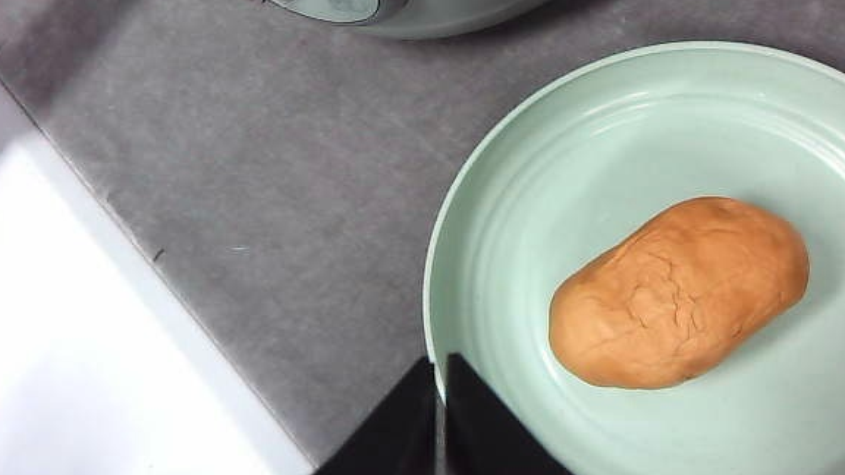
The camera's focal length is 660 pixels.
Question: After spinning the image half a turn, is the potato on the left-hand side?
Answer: Yes.

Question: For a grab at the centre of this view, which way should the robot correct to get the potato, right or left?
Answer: Right.

